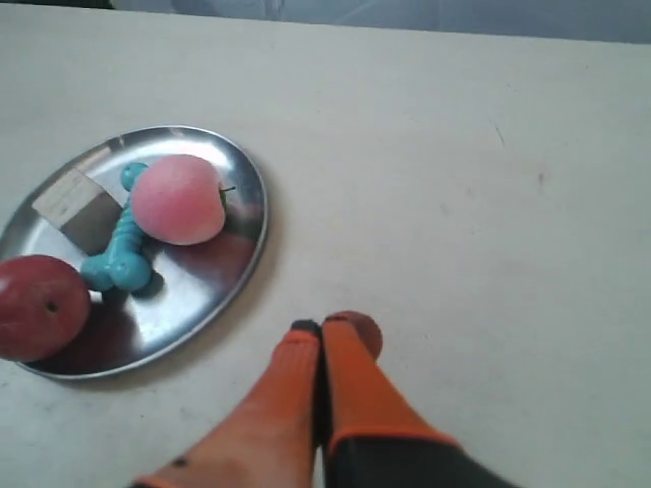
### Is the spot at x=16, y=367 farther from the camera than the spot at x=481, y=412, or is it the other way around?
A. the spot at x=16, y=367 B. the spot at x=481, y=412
A.

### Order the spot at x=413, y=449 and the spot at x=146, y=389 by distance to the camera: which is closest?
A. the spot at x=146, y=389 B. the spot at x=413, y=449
B.

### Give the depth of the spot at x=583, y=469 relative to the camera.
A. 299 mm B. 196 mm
A.

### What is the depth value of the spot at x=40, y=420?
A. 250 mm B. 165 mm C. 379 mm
C.

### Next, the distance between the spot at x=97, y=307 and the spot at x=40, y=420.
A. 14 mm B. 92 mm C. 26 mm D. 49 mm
B.

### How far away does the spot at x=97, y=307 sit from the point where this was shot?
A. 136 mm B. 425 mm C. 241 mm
B.

